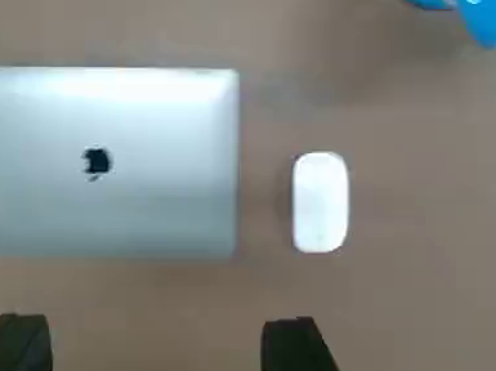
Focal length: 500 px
the white mouse @ (x=321, y=173) width estimate - 62mm.
the white mouse @ (x=321, y=173) len - 110mm.
the white mouse @ (x=321, y=173) range from camera - 547mm.
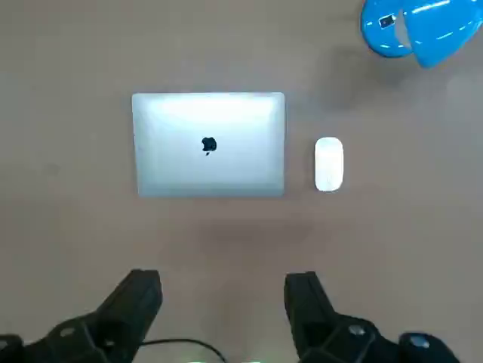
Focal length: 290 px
the white mouse @ (x=329, y=150) range from camera - 599mm.
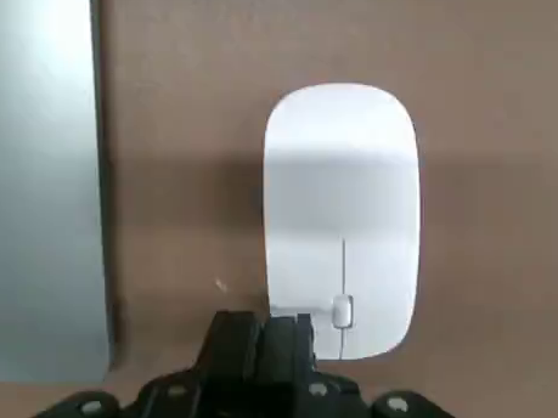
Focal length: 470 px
the laptop @ (x=4, y=275) range from camera - 185mm.
